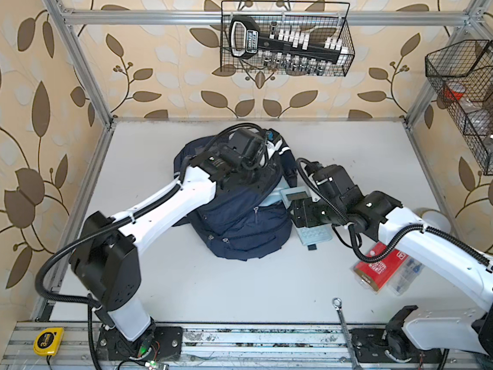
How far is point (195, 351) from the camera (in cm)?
74.7
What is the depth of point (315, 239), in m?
0.771
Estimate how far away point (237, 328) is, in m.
0.781
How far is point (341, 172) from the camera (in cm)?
62.6
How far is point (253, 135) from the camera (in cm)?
63.0
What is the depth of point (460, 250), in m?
0.472
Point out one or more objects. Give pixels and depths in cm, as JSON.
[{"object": "clear plastic box", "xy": [404, 277], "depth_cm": 84.4}]
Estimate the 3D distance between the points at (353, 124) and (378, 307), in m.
0.652
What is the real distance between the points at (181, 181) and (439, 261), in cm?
41.6
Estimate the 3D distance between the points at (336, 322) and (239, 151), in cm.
51.0
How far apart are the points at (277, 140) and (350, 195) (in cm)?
20.5
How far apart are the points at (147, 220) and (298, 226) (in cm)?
39.1
